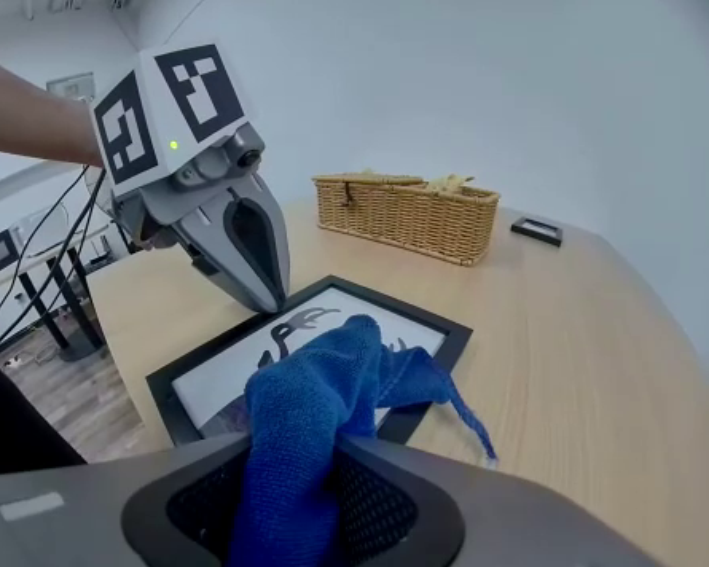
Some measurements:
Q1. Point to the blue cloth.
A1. (322,371)

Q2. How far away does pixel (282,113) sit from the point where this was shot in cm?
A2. 108.3

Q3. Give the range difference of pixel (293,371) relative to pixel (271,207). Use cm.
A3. -10.2

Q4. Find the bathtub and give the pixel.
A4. Can't see any bathtub.

